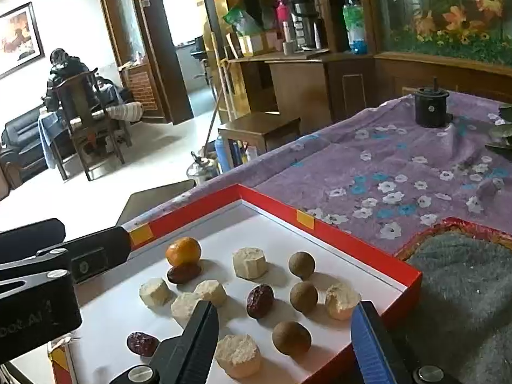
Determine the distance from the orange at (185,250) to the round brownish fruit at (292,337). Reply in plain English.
0.143 m or so.
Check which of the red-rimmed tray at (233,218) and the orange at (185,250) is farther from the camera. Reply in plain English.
the red-rimmed tray
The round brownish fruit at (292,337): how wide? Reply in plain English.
Looks like 0.026 m.
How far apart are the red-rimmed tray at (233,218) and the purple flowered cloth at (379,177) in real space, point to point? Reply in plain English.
About 0.193 m, straight-line.
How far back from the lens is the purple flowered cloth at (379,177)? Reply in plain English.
The depth is 0.414 m.
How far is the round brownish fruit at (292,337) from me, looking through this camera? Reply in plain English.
I'd say 0.204 m.
